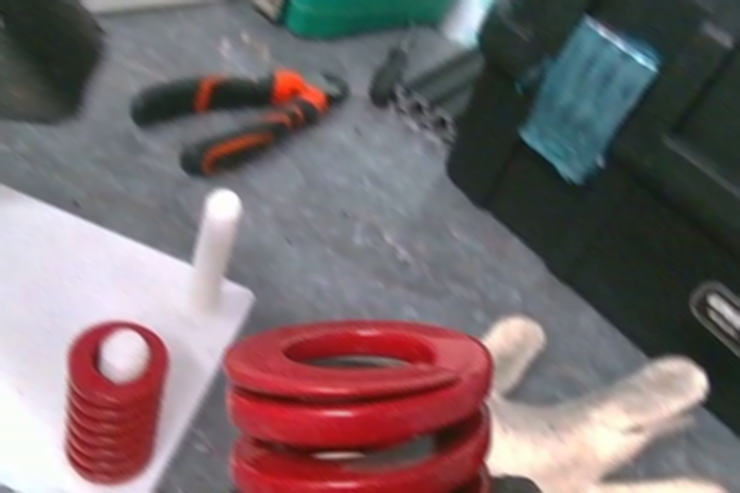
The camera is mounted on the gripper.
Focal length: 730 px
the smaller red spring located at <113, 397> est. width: 1 in
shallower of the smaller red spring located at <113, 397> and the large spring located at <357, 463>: the large spring
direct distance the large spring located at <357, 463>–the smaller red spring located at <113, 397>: 6 in
